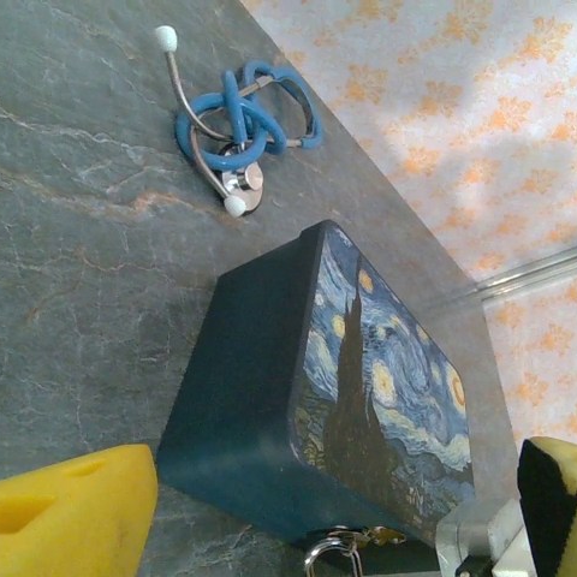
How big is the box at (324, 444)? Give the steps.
Real span ≈ 14.3 cm
Edges: (289, 541), (384, 281)
Span in the image = √((384 - 289)² + (541 - 281)²) = 277 px
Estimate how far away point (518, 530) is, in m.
0.17
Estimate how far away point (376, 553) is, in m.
0.23
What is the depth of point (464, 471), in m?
0.28
